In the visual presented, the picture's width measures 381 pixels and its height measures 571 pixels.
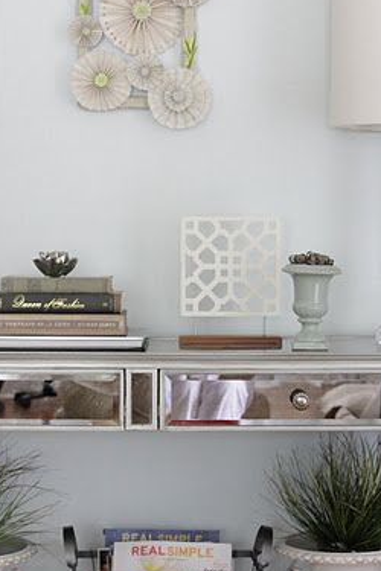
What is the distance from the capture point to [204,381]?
264 cm

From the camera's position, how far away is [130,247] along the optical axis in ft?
10.1

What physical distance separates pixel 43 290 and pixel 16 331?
0.11m

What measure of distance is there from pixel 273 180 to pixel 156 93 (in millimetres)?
324

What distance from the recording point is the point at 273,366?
8.65ft

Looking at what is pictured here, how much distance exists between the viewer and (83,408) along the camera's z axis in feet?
8.66

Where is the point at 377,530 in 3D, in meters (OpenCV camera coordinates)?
(0.38, 0.50, 2.77)

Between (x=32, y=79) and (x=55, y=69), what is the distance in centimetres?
6

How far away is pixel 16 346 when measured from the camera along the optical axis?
2.68 m

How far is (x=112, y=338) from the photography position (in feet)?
8.85

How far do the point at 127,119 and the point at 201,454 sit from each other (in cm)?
77

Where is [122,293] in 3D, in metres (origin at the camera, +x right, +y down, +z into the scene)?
(-0.14, 0.02, 2.82)

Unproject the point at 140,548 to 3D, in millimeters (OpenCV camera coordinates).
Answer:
(-104, 555, 2863)

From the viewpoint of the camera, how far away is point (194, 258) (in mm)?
2902

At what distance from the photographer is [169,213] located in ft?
10.1

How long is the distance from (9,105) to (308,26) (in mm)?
685

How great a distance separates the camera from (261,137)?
121 inches

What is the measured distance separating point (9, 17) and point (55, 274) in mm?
609
